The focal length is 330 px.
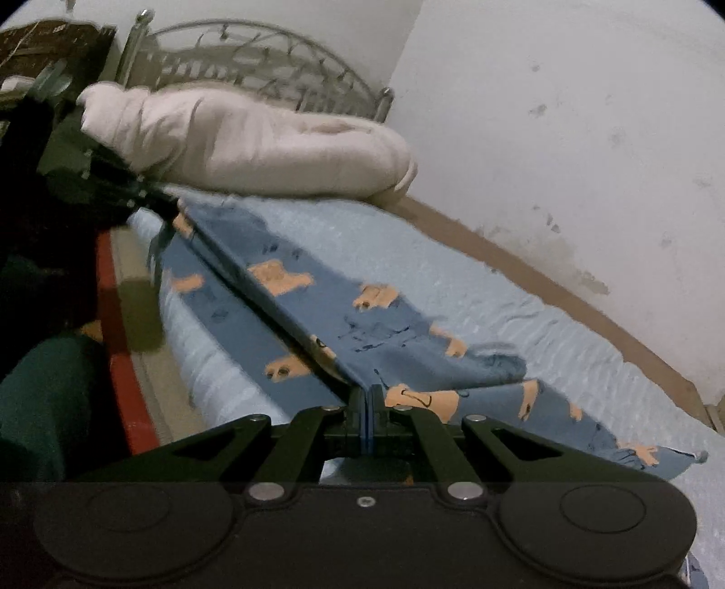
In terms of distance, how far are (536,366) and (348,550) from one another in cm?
40.8

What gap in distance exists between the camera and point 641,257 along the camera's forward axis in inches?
42.22

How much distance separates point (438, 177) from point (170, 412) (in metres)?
1.726

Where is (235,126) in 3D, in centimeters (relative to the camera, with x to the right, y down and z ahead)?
(-23.9, -33.9, 51.1)

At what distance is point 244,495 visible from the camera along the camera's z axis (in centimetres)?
5.2

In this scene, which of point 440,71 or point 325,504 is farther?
point 440,71

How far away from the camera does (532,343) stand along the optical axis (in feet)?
1.467

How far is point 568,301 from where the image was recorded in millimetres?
1113

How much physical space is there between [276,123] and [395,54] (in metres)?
1.541

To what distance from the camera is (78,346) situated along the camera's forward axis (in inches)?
9.60

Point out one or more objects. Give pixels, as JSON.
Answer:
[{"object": "patterned pants", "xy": [290, 290]}]

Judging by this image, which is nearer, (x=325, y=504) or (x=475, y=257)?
(x=325, y=504)

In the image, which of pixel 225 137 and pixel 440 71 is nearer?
pixel 225 137

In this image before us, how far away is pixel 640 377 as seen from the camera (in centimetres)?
48.2

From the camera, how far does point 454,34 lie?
1.395 meters

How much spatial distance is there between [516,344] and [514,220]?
123.1cm

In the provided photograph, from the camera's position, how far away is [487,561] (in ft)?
0.122

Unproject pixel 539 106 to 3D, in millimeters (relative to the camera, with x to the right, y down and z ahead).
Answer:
(818, -985, 1232)
